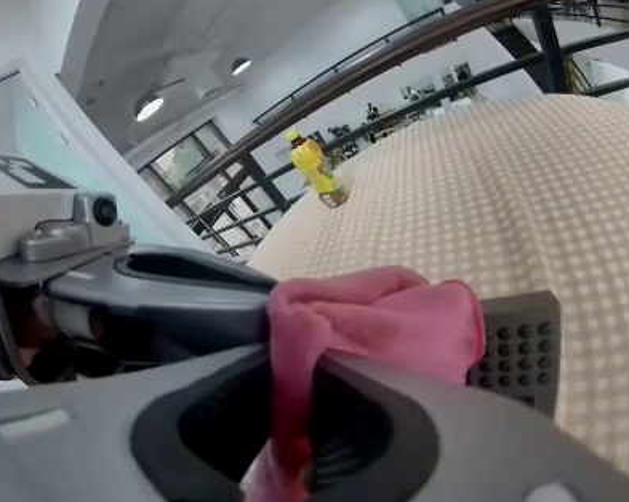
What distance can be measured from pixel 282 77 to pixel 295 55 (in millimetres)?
697

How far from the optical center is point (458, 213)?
361mm

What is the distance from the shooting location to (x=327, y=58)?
4960 millimetres

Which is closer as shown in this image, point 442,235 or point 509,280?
point 509,280

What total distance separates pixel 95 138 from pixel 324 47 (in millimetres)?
5912

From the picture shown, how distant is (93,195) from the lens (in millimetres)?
105

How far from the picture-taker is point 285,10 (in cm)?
393.5

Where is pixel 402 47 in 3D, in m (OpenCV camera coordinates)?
(0.304, -0.654, 0.617)

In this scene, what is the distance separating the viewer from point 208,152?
19.215 ft

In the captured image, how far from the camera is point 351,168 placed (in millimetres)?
695

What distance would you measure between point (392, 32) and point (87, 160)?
21.142ft

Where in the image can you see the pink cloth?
(380, 315)

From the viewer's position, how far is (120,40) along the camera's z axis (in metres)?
2.26

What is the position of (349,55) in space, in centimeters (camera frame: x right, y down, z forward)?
(96.4, -476.1, 485.1)

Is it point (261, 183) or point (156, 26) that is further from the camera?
point (156, 26)

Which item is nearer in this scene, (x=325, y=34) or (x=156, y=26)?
(x=156, y=26)

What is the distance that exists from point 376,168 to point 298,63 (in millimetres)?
6446

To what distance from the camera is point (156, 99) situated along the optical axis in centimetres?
274.8
